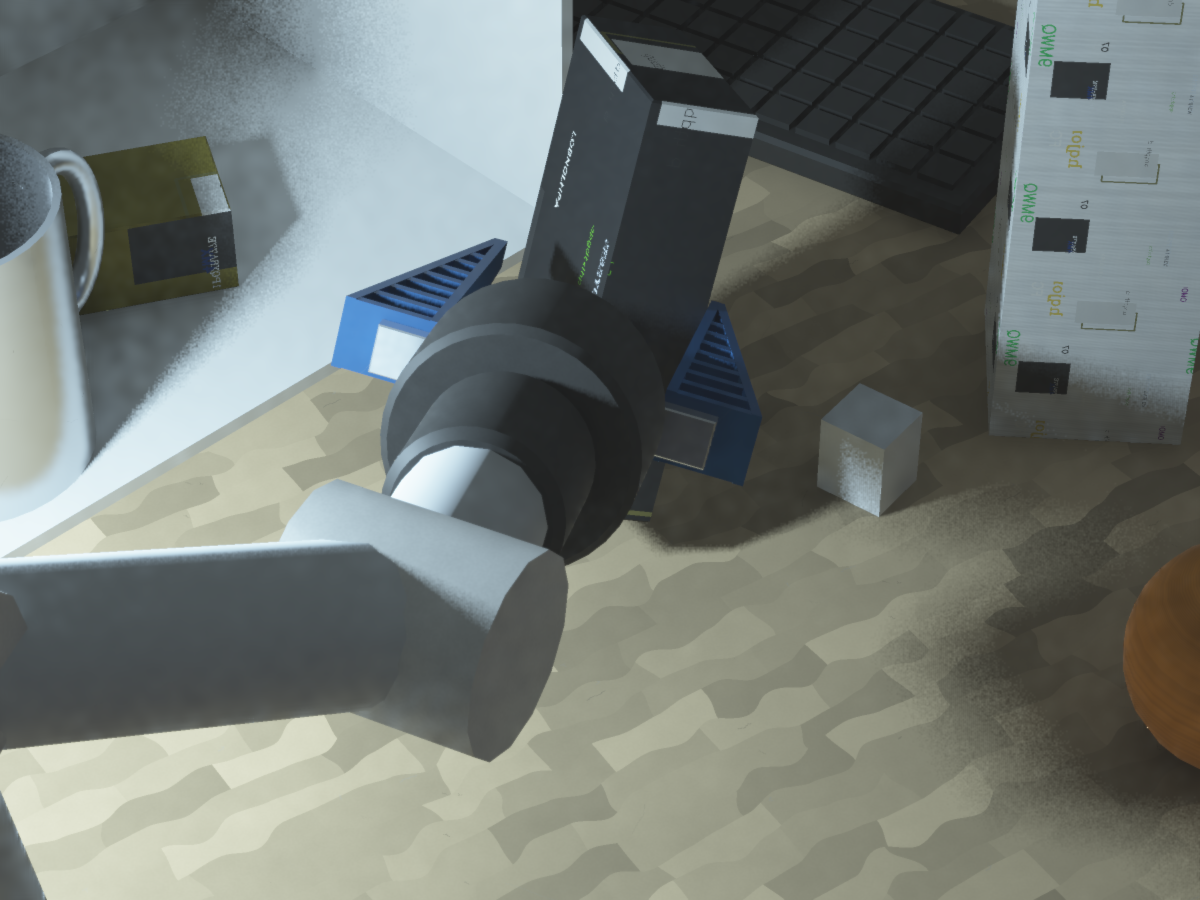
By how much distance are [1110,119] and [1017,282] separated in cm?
7.7

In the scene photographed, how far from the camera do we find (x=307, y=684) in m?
0.743

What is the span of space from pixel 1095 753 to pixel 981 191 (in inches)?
11.64

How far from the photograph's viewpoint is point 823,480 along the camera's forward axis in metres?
1.118

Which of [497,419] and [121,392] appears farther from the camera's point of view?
[121,392]

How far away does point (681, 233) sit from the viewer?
3.360ft

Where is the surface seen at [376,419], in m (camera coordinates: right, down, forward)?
(-0.084, -0.011, 1.150)

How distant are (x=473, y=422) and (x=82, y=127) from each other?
0.483m

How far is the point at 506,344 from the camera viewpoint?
2.922 ft

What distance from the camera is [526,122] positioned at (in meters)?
1.214

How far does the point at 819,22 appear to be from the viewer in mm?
1318

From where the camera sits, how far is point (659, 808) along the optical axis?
100.6cm

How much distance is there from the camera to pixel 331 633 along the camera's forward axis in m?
0.744

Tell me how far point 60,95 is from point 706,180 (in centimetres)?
38.9

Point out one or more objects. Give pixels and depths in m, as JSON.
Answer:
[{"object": "block", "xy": [869, 449], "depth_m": 1.093}]

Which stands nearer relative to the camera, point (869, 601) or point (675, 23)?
point (869, 601)

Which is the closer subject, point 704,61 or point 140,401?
point 704,61

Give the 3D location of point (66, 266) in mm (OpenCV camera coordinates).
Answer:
(-187, -64, 1071)
